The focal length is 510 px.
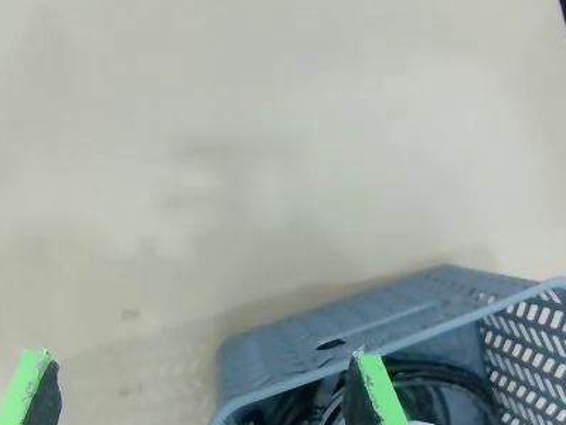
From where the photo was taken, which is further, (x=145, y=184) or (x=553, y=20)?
(x=553, y=20)

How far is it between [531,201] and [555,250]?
51mm

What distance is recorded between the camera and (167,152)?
337 millimetres

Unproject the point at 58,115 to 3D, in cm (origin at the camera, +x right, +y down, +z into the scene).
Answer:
(-15.2, -6.7, 32.4)

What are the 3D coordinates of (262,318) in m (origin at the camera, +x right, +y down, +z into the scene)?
(-0.014, 0.074, 0.357)

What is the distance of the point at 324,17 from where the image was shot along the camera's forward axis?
1.144 feet

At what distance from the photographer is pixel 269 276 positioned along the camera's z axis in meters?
0.354

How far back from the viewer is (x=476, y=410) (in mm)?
384

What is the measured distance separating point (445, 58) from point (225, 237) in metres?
0.210

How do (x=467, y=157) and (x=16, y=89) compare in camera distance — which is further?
(x=467, y=157)

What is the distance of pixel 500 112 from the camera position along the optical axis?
376 millimetres

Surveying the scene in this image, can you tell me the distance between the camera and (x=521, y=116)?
38.0cm

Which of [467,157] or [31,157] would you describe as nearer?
[31,157]

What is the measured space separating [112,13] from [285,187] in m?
0.173

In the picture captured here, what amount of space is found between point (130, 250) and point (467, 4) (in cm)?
31.3

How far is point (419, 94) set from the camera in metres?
0.362

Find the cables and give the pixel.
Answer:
[442, 388]

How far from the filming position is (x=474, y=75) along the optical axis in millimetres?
369
